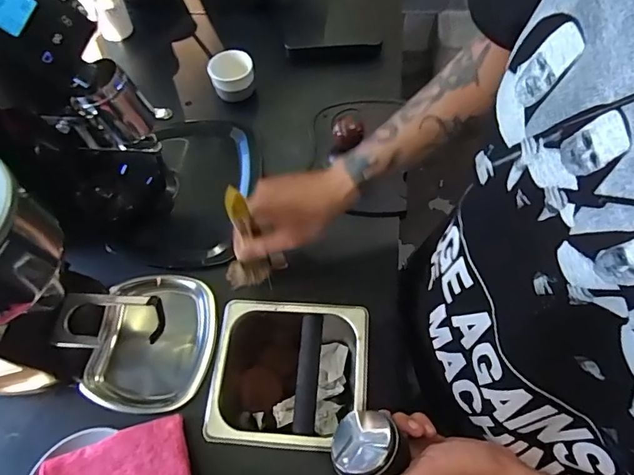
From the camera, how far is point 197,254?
59.8 cm

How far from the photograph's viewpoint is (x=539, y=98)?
255 mm

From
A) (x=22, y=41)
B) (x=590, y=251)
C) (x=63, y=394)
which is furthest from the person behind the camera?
(x=63, y=394)

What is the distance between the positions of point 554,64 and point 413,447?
0.34 m

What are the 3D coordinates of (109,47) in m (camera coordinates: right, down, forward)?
(-0.369, -0.339, 0.810)

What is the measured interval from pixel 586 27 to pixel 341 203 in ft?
0.94

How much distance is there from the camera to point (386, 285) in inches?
23.69

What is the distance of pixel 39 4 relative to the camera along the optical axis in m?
0.42

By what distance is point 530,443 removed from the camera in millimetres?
397

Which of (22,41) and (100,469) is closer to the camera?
(22,41)

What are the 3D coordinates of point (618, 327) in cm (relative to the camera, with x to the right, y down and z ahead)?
(16.1, 4.8, 24.4)

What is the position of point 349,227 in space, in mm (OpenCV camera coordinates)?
(44, -14, 609)

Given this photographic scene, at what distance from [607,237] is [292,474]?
404 millimetres

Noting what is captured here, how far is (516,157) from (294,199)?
0.838 ft

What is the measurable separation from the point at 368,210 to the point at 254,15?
0.43 meters

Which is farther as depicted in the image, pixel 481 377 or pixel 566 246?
pixel 481 377

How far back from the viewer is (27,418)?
51.3cm

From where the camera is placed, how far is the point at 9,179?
31.7 centimetres

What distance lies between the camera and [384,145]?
1.493 feet

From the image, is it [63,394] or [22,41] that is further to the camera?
[63,394]

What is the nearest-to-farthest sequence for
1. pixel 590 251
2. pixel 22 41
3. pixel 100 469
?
pixel 590 251 → pixel 22 41 → pixel 100 469

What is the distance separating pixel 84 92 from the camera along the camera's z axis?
45.9cm

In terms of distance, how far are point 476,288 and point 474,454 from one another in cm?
13.4
